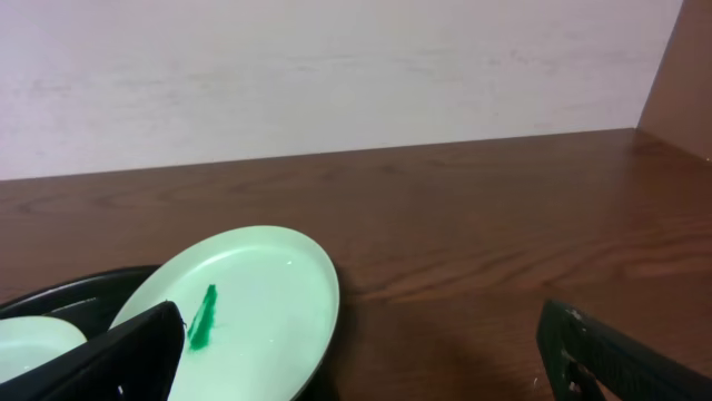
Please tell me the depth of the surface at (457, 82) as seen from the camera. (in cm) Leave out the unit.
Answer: 57.4
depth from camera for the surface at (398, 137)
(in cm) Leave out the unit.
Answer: 61.4
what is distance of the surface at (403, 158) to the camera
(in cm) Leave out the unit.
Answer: 58.0
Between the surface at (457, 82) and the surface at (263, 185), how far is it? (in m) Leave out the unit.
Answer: 0.344
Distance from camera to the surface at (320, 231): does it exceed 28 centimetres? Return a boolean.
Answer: true
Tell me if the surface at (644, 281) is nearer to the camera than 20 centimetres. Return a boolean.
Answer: false
